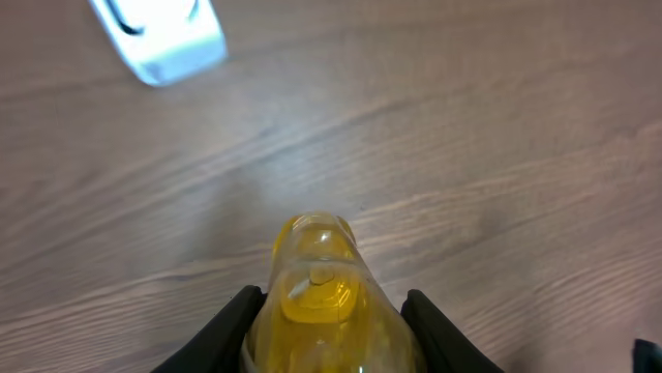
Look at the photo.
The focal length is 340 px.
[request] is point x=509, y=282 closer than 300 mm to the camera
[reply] No.
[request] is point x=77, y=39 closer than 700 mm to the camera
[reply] Yes.
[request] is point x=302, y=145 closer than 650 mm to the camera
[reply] Yes.
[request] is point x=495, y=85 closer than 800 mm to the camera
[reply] Yes.
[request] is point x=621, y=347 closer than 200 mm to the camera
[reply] No.
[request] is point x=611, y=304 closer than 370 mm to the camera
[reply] No.
